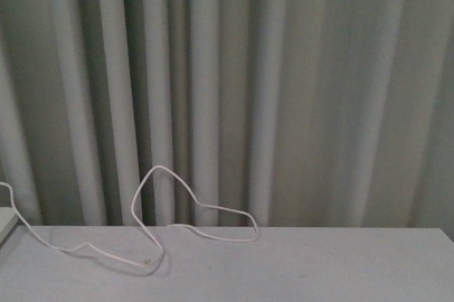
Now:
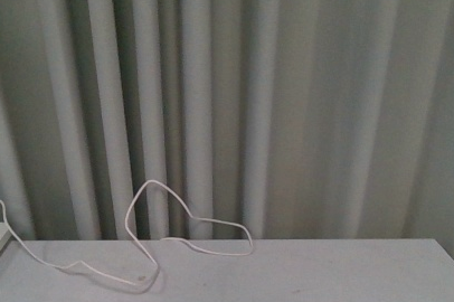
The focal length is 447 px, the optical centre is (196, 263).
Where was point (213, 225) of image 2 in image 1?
[218, 212]
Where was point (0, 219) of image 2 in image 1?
[8, 204]
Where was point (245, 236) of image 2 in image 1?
[251, 223]
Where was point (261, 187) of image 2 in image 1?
[267, 174]
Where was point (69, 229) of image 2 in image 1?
[76, 216]
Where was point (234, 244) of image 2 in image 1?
[239, 231]
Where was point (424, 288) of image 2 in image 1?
[429, 275]
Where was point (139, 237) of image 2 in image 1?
[145, 223]
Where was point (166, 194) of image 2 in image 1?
[172, 180]
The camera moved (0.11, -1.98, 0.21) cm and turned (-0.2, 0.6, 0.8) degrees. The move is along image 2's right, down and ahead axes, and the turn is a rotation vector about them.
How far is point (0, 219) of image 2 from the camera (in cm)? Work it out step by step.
Same point in image 1: (8, 204)
Lens distortion: small
With the camera's turn undone = (8, 204) rotated by (0.2, -0.6, -0.8) degrees = (2, 205)
Shift in y = 205 - 219 = -14 px
Pixels from centre = 205 - 263 = -58 px
Depth = (focal length × move down - pixels from centre × move ahead) / shift = (447 × (-1.98) - (-58) × 0.21) / (-14) = (-885.06 - (-12.18)) / (-14) = -872.88 / (-14) = 62.3 cm
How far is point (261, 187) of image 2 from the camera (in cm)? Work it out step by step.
Same point in image 1: (267, 174)
Lens distortion: small
With the camera's turn undone = (267, 174) rotated by (0.2, -0.6, -0.8) degrees = (261, 172)
Shift in y = 172 - 187 = -15 px
Pixels from centre = 172 - 263 = -91 px
Depth = (focal length × move down - pixels from centre × move ahead) / shift = (447 × (-1.98) - (-91) × 0.21) / (-15) = (-885.06 - (-19.11)) / (-15) = -865.95 / (-15) = 57.7 cm
